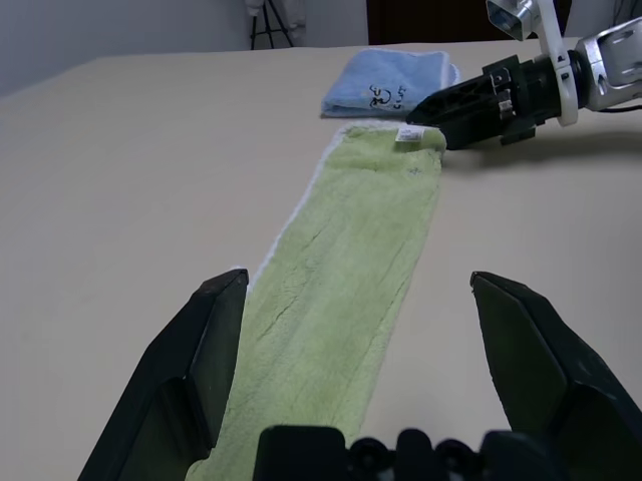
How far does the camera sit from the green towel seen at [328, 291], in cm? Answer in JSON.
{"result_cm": 26.4}
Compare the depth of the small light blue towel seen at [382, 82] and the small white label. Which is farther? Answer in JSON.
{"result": "small light blue towel"}
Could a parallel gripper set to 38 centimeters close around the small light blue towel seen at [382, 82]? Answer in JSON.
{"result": true}
